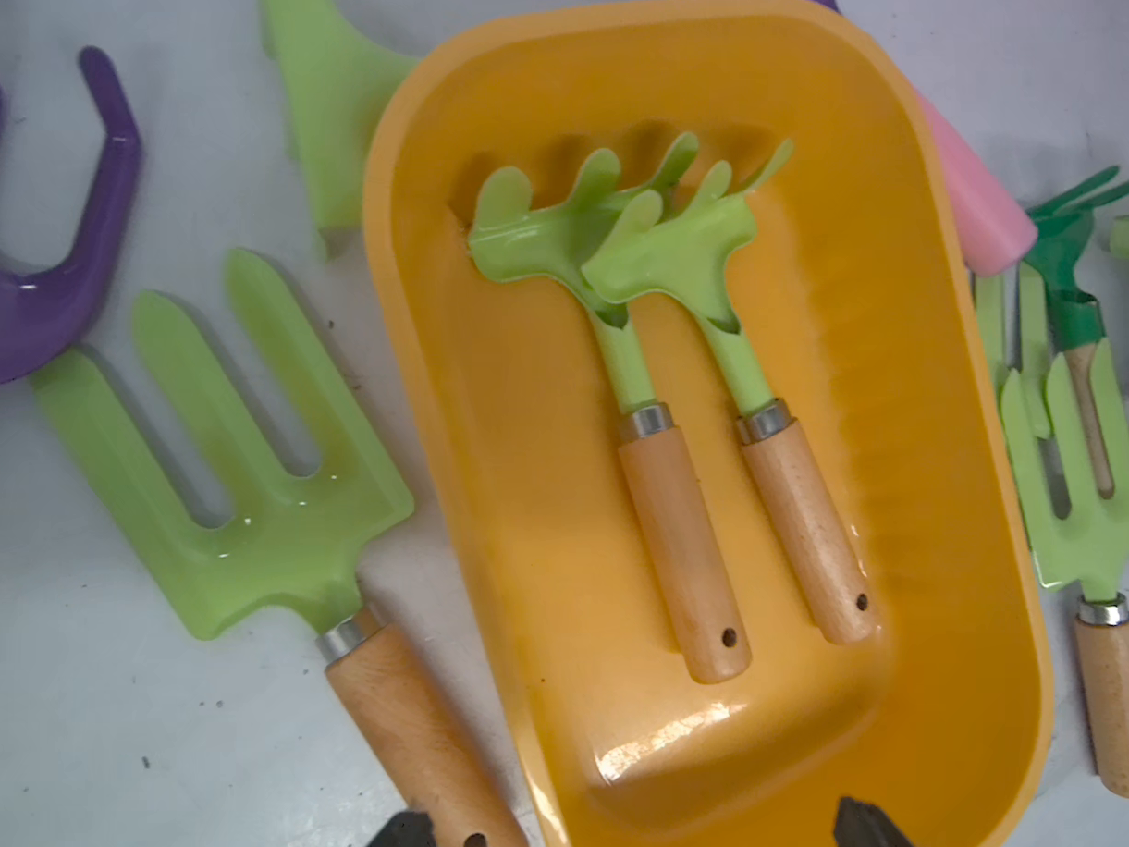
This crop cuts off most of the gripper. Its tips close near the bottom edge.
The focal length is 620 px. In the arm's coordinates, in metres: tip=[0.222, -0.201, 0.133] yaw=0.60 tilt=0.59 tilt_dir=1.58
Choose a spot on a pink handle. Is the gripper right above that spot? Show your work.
Pink handle: pixel (994, 229)
Going straight down, the gripper lands at: (528, 704)
Offset right in the picture: about 0.189 m
Offset up in the picture: about 0.142 m
Picture right, in the arm's axes = (cos(yaw), sin(yaw)) = (cos(0.60), sin(0.60)) = (0.825, 0.565)
Picture up, in the arm's axes = (-sin(yaw), cos(yaw)) = (-0.565, 0.825)
Move = offset right * picture right + offset up * picture up = 0.189 * (0.825, 0.565) + 0.142 * (-0.565, 0.825) = (0.076, 0.224) m
New position = tip + move = (0.222, -0.201) + (0.076, 0.224) = (0.298, 0.023) m
Length of the move = sqrt(0.076^2 + 0.224^2) = 0.237 m
Lined up (within 0.02 m)? 0.237 >= 0.02, so no
